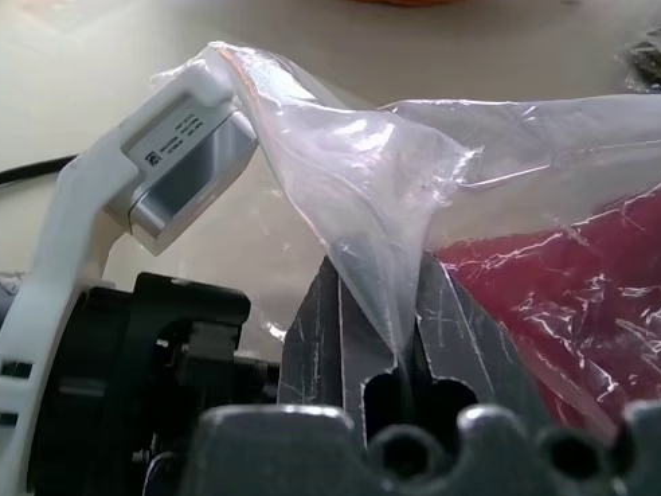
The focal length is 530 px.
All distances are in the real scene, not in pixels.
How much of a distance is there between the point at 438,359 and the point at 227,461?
29mm

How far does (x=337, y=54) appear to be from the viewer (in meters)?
0.278

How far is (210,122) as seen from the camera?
121mm

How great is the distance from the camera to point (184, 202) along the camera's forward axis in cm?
11.8

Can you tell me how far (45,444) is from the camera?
0.321 ft

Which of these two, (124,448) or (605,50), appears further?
(605,50)

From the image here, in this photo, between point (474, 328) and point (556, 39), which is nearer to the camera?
point (474, 328)

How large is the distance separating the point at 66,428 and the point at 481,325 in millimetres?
77

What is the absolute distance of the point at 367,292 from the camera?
0.081 m

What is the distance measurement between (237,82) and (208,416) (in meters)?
0.097

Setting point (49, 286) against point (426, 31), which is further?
point (426, 31)

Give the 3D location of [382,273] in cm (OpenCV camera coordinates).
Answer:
(0.8, 0.4, 8.5)

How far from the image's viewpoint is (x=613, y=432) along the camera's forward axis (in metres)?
0.086

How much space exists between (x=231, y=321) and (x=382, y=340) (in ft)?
0.238

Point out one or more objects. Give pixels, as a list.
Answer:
- clear plastic bag (358,195)

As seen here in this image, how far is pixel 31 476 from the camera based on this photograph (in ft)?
0.321

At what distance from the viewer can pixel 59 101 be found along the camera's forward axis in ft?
0.788

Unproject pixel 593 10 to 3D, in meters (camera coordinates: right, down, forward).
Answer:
(0.166, -0.150, 0.326)
